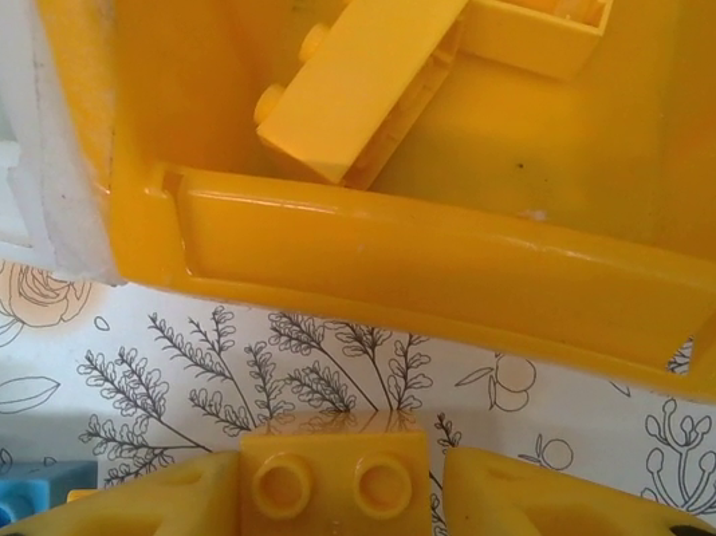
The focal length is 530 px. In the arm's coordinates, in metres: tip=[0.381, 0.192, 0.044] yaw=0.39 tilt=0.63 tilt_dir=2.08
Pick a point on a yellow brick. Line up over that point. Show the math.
Yellow brick: at (333, 489)
Where the gripper would land: (345, 474)
Gap right in the image ≈ -0.002 m
Gap up in the image ≈ -0.001 m
Image right, in the arm's axes = (cos(yaw), sin(yaw)) = (cos(0.39), sin(0.39)) = (0.925, 0.380)
Image up, in the arm's axes = (-sin(yaw), cos(yaw)) = (-0.380, 0.925)
Move = gap right * image right + gap up * image up = -0.002 * (0.925, 0.380) + (-0.001) * (-0.380, 0.925) = (-0.001, -0.002) m
Goal = tip + move = (0.381, 0.192) + (-0.001, -0.002) = (0.380, 0.190) m
Distance to move = sqrt((-0.001)^2 + (-0.002)^2) = 0.002 m
Lined up to begin with (within 0.02 m)? 0.002 < 0.02, so yes
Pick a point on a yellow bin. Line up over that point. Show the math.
Yellow bin: at (443, 265)
Where the gripper would land: (345, 474)
Gap right in the image ≈ 0.018 m
Gap up in the image ≈ 0.035 m
Image right, in the arm's axes = (cos(yaw), sin(yaw)) = (cos(0.39), sin(0.39)) = (0.925, 0.380)
Image up, in the arm's axes = (-sin(yaw), cos(yaw)) = (-0.380, 0.925)
Move = gap right * image right + gap up * image up = 0.018 * (0.925, 0.380) + 0.035 * (-0.380, 0.925) = (0.003, 0.039) m
Goal = tip + move = (0.381, 0.192) + (0.003, 0.039) = (0.384, 0.231) m
Distance to move = sqrt(0.003^2 + 0.039^2) = 0.039 m
Lined up to begin with (within 0.02 m)? 0.039 >= 0.02, so no
